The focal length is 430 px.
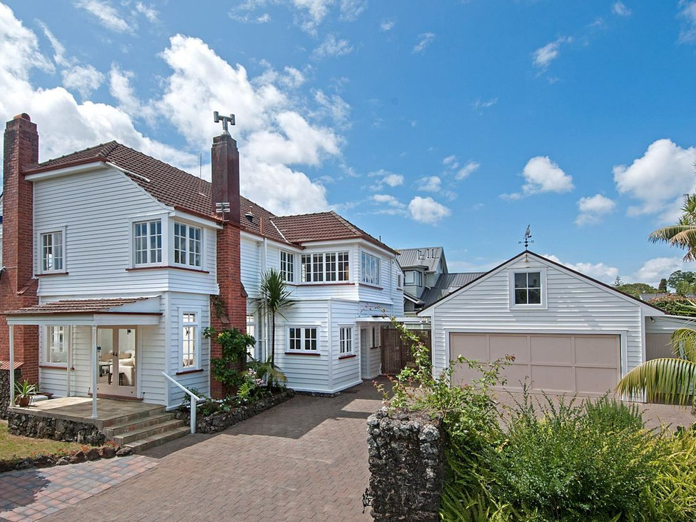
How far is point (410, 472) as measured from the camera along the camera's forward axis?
201 inches

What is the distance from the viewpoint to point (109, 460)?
8.48 metres

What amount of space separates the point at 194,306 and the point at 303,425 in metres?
4.56

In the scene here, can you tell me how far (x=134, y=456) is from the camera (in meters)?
8.71

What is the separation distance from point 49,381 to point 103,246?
14.6ft

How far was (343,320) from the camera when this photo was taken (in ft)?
51.2

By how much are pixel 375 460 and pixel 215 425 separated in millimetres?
6594

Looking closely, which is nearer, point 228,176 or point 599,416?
point 599,416

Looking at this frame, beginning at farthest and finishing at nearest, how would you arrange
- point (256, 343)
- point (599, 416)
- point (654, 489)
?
point (256, 343)
point (599, 416)
point (654, 489)

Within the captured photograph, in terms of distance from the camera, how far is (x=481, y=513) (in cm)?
484

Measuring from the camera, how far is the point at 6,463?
780cm

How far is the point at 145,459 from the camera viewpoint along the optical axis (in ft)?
28.1

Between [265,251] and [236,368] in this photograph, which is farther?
[265,251]

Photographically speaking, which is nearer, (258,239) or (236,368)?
(236,368)

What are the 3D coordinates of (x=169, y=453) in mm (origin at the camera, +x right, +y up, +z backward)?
(-3763, -4061, -8901)

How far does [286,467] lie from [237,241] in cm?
747

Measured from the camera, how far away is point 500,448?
5.16m

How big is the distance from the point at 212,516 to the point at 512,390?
462 inches

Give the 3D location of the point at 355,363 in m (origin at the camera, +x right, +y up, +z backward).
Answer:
(0.30, -4.05, -16.88)

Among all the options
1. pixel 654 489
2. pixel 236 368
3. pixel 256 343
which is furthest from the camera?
pixel 256 343

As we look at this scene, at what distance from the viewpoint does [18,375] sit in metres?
12.2

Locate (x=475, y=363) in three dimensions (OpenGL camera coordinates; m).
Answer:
(1.82, -1.45, -6.10)

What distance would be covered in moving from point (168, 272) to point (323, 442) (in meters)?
5.89
